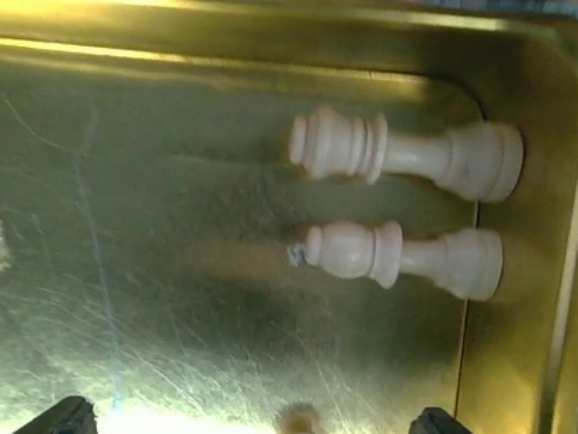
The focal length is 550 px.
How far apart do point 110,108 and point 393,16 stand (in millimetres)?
70

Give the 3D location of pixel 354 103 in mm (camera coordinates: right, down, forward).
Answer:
(16, -27, 135)

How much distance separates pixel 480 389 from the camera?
0.419 feet

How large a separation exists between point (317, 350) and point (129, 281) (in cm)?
4.9

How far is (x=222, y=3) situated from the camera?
3.75 inches

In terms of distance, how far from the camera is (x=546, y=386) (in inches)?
4.03

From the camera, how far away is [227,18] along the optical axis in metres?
0.106

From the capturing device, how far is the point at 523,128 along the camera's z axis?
11.9 cm

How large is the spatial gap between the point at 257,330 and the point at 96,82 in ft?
0.235

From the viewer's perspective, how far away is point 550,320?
103mm

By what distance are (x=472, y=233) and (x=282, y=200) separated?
4.4cm

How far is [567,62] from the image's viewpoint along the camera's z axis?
0.099m

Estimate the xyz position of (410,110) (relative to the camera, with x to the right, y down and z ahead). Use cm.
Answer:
(2.9, -2.6, 13.6)

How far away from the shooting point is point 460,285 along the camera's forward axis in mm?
124

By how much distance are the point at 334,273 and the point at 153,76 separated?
0.063 m

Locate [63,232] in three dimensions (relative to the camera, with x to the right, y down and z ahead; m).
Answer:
(-0.055, 0.004, 0.130)

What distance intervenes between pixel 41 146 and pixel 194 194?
0.126ft

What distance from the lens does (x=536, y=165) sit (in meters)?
0.113
